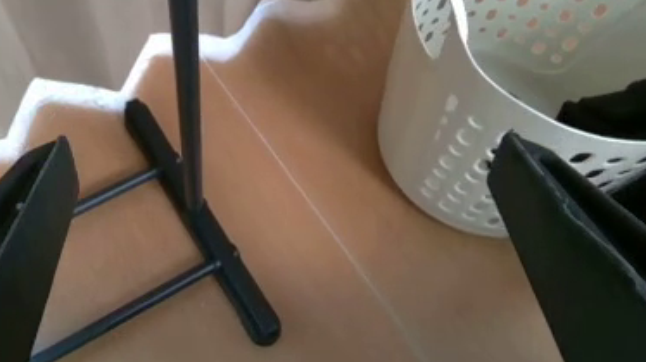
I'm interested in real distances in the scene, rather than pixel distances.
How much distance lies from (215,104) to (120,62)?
16.1 centimetres

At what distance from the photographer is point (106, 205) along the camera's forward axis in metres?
0.77

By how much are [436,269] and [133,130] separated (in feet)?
1.58

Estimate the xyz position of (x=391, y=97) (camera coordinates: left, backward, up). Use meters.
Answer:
(-0.088, -0.773, 0.112)

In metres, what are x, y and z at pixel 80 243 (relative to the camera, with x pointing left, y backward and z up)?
(0.332, -0.741, -0.087)

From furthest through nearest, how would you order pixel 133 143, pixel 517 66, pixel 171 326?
pixel 517 66 → pixel 133 143 → pixel 171 326

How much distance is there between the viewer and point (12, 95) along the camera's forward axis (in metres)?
0.75

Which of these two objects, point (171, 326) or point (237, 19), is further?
point (237, 19)

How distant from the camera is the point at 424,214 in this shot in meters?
0.86

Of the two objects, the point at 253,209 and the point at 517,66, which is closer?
the point at 253,209

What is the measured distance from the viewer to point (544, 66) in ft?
3.13

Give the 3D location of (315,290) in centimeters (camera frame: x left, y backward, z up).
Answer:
(1.3, -77.4, -14.8)

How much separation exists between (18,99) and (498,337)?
0.75 metres

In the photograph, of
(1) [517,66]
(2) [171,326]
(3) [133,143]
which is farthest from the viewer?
(1) [517,66]

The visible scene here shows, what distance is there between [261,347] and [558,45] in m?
0.64

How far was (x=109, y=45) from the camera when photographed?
753 mm

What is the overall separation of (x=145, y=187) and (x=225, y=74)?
0.781ft

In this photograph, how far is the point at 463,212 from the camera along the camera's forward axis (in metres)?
0.79

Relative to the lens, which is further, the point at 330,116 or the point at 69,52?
the point at 330,116

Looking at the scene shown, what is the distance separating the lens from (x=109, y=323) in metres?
0.69

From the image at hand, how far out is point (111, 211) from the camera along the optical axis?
773 millimetres

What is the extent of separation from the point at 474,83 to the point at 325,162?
0.35 meters

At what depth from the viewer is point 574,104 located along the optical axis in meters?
0.83
